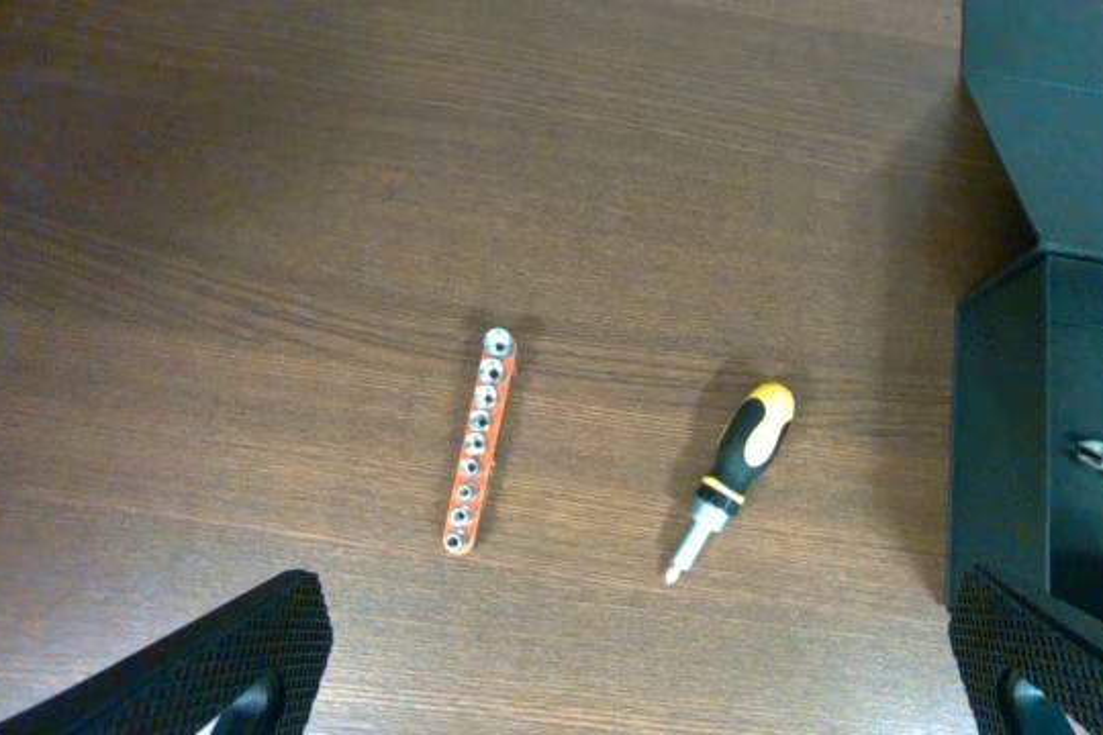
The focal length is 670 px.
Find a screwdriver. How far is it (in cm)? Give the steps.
Position in the image: (730, 480)
Opposite edges: (686, 571), (780, 383)
Span in pixels = sqrt((780 - 686)**2 + (571 - 383)**2) = 210 px
Real span ~ 11.1 cm
Distance from the camera = focal length * real span / span in pixels = 670 * 11.1 / 210 = 35.4 cm
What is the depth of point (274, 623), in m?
0.082
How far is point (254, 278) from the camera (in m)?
0.382
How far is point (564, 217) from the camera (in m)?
0.402
